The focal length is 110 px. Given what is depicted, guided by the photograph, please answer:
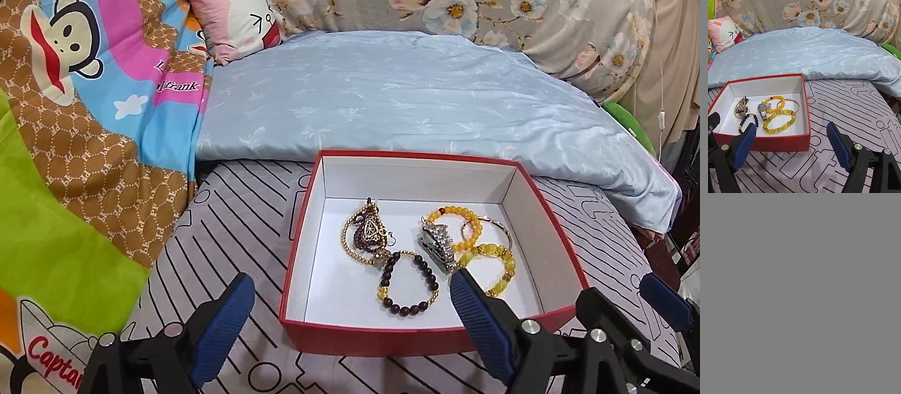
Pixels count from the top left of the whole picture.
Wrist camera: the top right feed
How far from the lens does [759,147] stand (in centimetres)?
17.8

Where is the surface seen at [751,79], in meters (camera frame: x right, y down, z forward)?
(-0.148, -0.048, 0.290)

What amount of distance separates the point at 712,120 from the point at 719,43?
34.34 inches

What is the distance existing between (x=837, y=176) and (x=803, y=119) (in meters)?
0.152

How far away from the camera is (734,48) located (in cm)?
67.9

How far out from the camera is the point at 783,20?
2.858 ft

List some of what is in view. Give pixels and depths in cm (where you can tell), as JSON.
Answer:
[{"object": "watch", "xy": [762, 112], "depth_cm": 25.7}, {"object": "yellow bracelet", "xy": [772, 131]}]

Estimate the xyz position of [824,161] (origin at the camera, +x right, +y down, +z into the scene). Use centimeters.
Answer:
(4.2, 12.3, 18.4)

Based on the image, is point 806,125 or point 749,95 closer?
point 806,125

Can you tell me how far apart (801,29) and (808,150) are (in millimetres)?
993

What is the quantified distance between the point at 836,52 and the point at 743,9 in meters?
0.940

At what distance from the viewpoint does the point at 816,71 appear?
0.366 m

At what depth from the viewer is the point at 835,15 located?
84.6cm

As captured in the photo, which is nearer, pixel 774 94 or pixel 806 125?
pixel 806 125

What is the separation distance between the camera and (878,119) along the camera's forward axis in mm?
247

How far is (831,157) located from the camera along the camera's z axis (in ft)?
0.621

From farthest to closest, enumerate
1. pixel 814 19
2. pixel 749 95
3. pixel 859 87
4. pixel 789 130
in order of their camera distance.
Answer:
1. pixel 814 19
2. pixel 859 87
3. pixel 749 95
4. pixel 789 130

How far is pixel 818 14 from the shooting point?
0.845 metres
